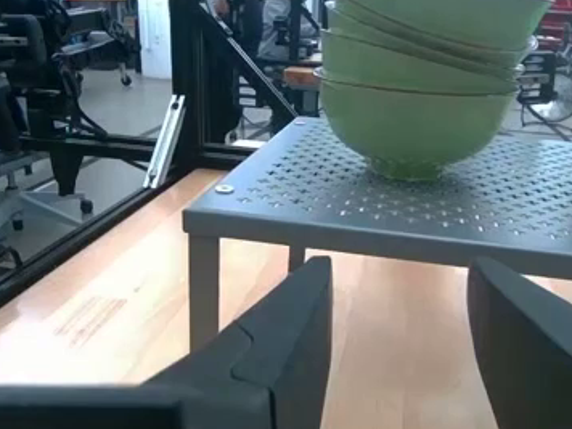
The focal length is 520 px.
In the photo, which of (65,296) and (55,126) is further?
(55,126)

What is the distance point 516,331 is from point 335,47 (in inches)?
9.38

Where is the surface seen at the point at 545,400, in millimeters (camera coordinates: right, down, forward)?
(35, 25, 68)

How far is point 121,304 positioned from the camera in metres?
0.480

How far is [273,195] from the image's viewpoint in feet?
0.884

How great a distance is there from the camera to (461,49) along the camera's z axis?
0.258m

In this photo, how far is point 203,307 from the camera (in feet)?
0.879

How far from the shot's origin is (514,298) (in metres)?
0.079

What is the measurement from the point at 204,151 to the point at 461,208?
0.668 m

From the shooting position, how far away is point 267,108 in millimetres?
921

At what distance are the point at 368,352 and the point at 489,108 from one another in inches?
8.80

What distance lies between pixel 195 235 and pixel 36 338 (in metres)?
0.249

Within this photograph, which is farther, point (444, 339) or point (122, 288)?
point (122, 288)

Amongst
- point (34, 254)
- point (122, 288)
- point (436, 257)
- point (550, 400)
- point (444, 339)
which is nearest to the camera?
point (550, 400)

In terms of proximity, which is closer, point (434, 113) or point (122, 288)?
point (434, 113)

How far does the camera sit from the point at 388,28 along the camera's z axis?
10.34 inches

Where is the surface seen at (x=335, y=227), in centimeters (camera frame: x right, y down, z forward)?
(2.2, 0.6, 23.1)

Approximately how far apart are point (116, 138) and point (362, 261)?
1.797ft

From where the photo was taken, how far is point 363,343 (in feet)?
1.407

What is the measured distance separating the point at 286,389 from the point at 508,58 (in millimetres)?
258

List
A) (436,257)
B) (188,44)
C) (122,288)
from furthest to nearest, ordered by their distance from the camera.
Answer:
(188,44) → (122,288) → (436,257)

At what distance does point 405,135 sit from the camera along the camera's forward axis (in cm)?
28.2

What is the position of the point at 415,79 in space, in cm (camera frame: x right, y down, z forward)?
(6.8, -7.1, 26.7)
